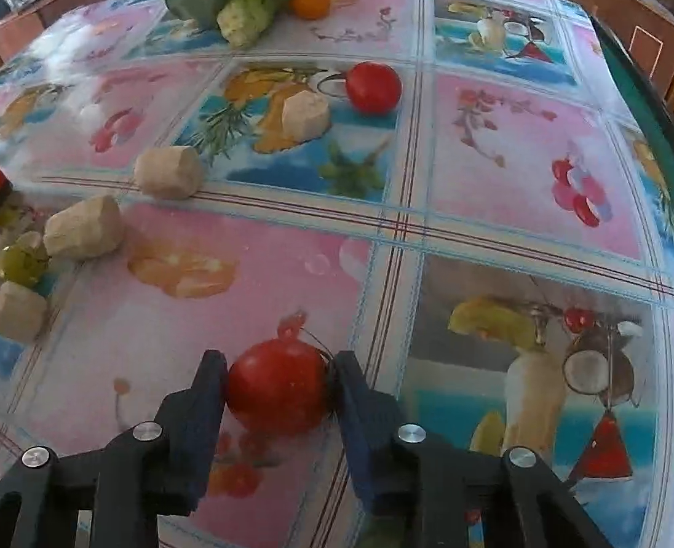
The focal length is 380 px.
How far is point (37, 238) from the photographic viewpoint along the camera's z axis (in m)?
0.164

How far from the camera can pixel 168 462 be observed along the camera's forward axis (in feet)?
0.223

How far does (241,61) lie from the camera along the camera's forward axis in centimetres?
24.2

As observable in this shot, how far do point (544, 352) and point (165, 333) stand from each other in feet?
0.488

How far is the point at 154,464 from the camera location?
6.6cm

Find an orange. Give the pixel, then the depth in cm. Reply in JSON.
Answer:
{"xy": [312, 3], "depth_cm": 26.1}

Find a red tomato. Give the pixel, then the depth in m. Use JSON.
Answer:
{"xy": [277, 388], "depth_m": 0.103}

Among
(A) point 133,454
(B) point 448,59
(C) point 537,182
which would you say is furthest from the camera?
(B) point 448,59

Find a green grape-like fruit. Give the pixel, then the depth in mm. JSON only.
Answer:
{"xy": [20, 263], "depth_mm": 134}

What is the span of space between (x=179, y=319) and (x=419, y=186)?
0.121m

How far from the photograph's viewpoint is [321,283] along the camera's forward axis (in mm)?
147

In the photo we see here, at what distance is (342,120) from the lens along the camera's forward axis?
0.650 ft

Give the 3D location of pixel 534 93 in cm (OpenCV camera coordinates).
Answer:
(14.2, -12.1, 21.6)

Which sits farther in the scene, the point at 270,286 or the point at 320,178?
the point at 320,178

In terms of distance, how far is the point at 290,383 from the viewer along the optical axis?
104 mm

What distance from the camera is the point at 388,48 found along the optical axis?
9.61 inches

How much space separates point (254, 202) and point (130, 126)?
12.3cm

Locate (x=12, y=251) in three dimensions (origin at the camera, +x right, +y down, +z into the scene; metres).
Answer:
(-0.157, -0.010, 0.135)

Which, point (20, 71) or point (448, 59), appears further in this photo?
point (20, 71)

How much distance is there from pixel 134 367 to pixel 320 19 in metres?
0.304
